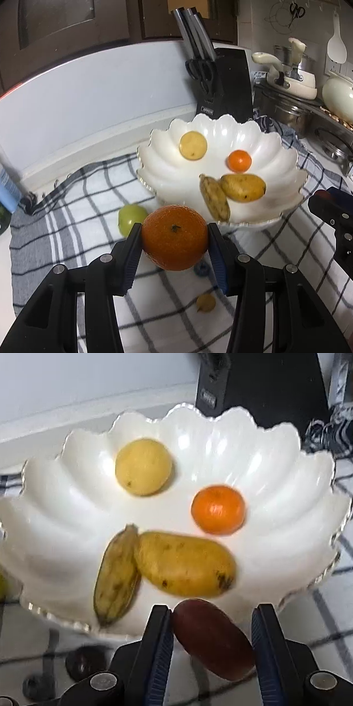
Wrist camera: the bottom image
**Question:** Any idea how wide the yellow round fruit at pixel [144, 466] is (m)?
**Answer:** 0.059 meters

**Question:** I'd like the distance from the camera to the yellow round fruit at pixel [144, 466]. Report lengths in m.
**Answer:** 0.325 meters

